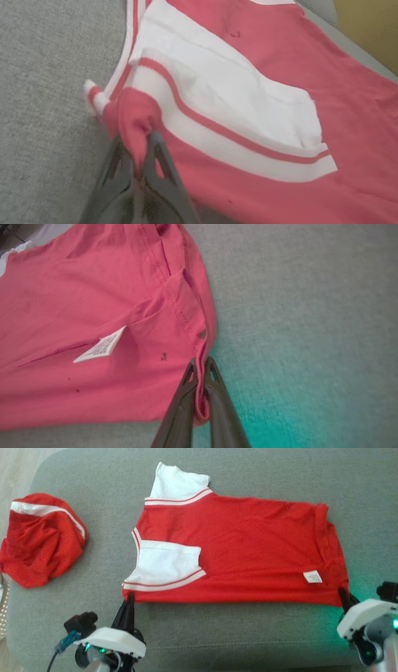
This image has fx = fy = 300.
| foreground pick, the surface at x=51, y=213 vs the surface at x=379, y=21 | the surface at x=51, y=213 |
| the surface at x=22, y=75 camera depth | 13 cm |
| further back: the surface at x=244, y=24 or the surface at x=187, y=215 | the surface at x=244, y=24 |
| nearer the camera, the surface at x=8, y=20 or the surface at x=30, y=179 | the surface at x=30, y=179 |
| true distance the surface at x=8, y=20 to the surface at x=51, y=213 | 10 cm |
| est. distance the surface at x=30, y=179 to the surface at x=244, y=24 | 22 cm |
